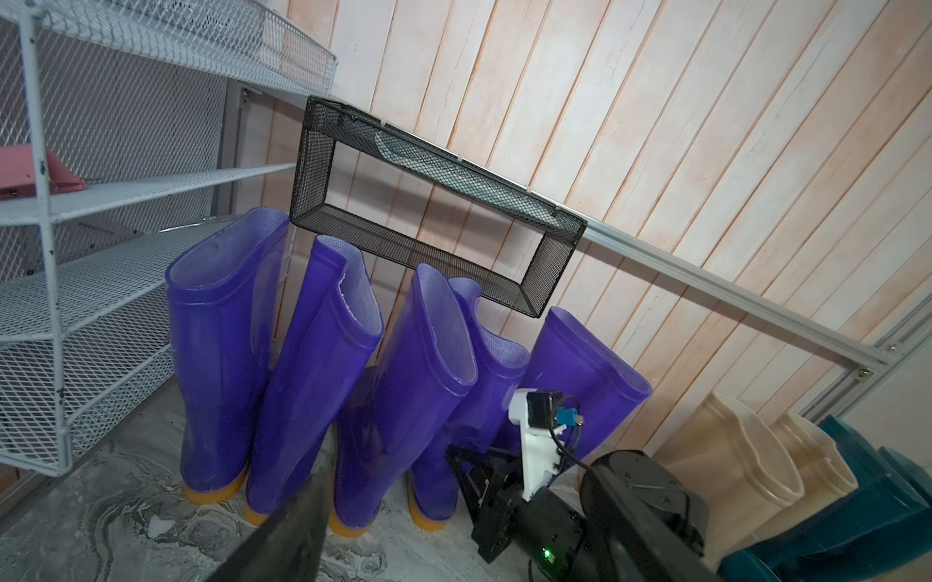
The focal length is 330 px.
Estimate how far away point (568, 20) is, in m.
0.425
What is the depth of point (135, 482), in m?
0.332
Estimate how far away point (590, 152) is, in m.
0.497
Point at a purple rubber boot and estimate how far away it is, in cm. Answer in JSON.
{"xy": [221, 280], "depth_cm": 22.9}
